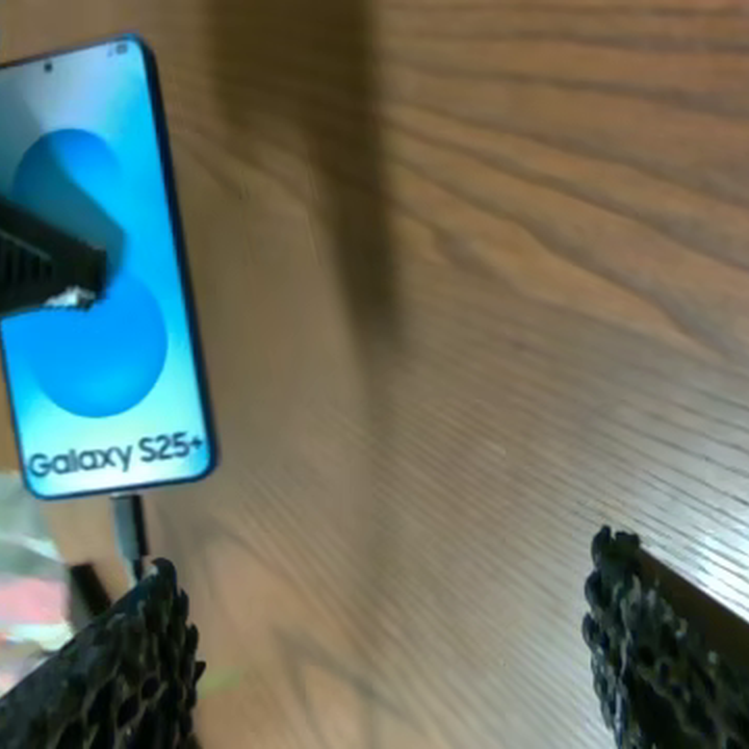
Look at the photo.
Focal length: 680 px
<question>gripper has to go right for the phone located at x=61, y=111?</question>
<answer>No</answer>
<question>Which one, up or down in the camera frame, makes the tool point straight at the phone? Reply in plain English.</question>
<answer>Nudge it up.</answer>
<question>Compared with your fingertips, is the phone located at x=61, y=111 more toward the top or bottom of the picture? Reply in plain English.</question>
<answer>The phone located at x=61, y=111 is nearer the top of the picture than the fingertips.</answer>
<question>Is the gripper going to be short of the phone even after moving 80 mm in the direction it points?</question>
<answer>Yes</answer>
